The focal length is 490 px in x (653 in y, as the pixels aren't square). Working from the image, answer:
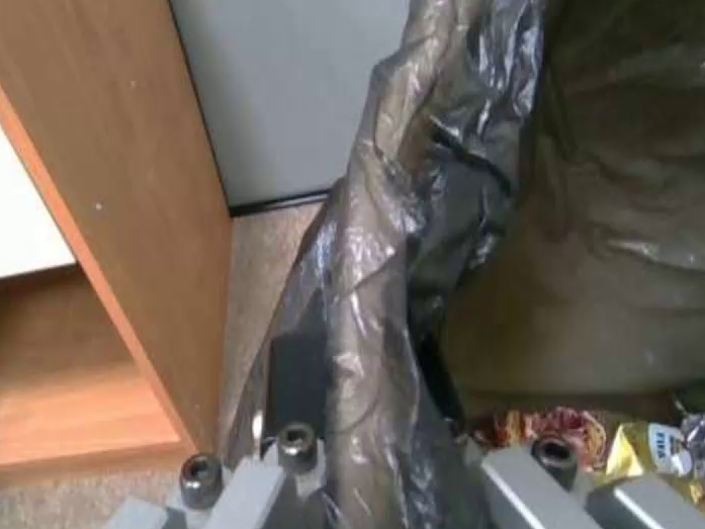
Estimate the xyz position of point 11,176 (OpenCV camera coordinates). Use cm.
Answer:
(-22.3, -4.4, 30.3)

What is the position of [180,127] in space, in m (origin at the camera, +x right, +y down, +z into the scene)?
(-0.195, -0.116, 0.548)

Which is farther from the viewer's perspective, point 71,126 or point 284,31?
point 284,31

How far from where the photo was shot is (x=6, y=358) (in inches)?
23.17

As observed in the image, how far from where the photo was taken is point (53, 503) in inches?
22.02

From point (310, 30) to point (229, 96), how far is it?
4.72 inches

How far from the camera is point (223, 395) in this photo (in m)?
0.60

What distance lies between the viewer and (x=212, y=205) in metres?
0.65

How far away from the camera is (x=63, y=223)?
32.7 centimetres

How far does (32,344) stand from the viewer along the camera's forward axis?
59.7cm

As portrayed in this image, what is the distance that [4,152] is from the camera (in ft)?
0.96

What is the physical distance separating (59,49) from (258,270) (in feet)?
1.29

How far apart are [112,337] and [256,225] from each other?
243 mm

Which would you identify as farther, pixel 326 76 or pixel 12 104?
pixel 326 76

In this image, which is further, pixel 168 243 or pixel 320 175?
pixel 320 175

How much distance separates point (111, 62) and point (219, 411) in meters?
0.33

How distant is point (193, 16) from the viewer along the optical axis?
541mm
